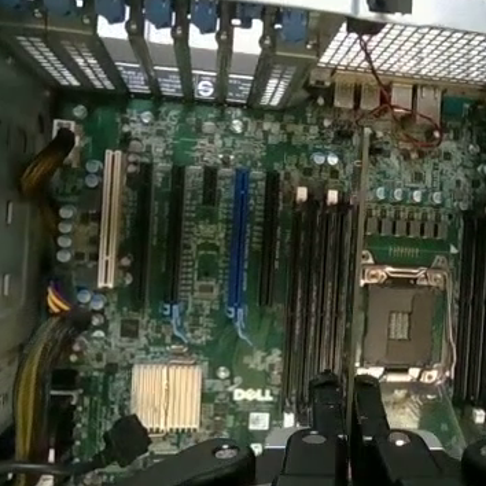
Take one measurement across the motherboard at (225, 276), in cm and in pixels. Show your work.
Actual size ≈ 27.2 cm
Edges: (51, 279), (460, 274)
Apparent size = √((460 - 51)² + (279 - 274)²) = 409 px
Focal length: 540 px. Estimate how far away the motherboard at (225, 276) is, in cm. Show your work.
Distance = focal length × actual size / apparent size = 540 × 27.2 / 409 = 35.9 cm
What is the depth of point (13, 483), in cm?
27.2
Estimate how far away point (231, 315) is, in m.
0.350
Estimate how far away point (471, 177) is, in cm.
39.1
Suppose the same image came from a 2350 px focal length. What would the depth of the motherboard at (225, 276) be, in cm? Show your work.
Distance = focal length × actual size / apparent size = 2350 × 27.2 / 409 = 156.3 cm
